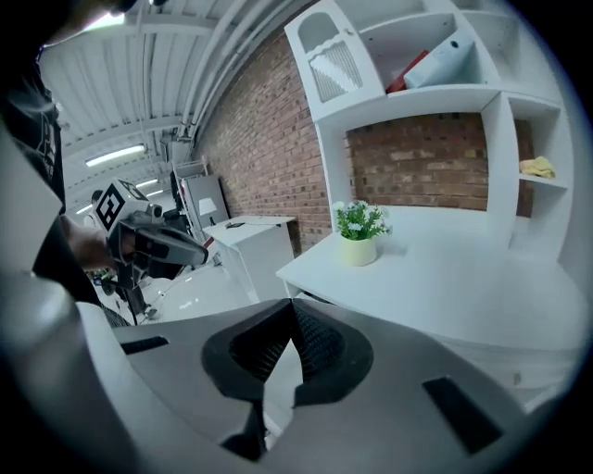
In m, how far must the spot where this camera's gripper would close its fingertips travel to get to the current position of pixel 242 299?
1.578

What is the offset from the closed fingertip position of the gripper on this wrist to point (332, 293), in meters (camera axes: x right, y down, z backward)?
(0.099, 0.093, -0.201)

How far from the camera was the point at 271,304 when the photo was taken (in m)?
0.100

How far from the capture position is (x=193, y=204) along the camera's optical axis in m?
1.837

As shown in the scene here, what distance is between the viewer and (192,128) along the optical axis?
5.877 feet

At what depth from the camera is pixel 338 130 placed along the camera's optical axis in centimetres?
61.4

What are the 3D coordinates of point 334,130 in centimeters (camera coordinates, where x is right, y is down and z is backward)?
(21.1, -51.3, -59.9)

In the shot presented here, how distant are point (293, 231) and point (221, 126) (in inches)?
71.33

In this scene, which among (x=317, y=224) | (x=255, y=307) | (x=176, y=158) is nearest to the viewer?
(x=255, y=307)

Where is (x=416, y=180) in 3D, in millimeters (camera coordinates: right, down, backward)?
(615, -257, -541)

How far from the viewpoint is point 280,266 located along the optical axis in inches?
46.75

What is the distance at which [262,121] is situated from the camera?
107.2cm

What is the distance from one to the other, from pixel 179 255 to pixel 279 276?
31.6 cm

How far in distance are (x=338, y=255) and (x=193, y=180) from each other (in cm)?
231.2

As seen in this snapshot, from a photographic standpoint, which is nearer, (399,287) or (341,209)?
(399,287)

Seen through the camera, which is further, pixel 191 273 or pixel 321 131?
pixel 191 273

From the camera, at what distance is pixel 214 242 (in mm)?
1534

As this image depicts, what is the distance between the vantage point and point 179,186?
2.013 metres

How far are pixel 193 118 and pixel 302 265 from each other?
2.780m

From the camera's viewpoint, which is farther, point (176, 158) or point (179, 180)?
point (176, 158)

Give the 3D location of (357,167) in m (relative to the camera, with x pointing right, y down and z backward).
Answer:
(0.374, -0.383, -0.732)

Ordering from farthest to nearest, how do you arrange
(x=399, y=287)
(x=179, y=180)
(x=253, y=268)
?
(x=179, y=180) → (x=253, y=268) → (x=399, y=287)

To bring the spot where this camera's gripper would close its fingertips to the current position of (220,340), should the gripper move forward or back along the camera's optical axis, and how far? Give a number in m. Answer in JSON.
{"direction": "back", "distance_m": 0.060}

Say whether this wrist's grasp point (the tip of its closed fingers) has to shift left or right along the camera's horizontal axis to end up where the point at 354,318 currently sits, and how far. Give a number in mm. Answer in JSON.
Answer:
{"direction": "right", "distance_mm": 44}

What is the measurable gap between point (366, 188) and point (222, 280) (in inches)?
78.82

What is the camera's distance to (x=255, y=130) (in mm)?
1173

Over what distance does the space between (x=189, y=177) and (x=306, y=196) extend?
9.549ft
